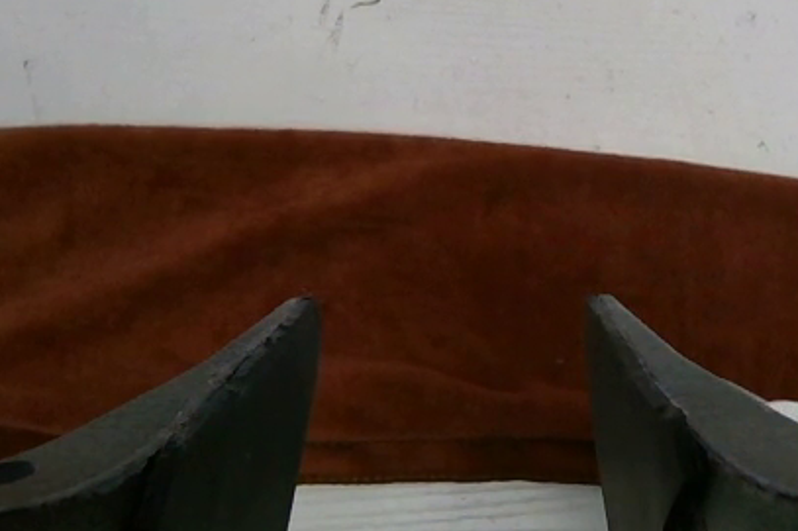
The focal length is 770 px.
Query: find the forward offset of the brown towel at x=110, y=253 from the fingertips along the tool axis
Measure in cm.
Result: 10
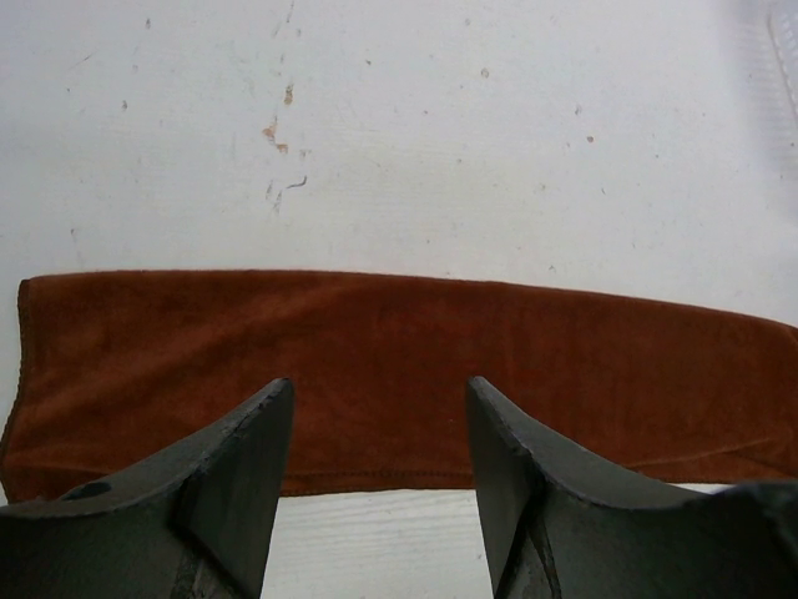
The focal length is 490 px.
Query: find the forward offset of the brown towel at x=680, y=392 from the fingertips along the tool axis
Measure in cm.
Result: 13
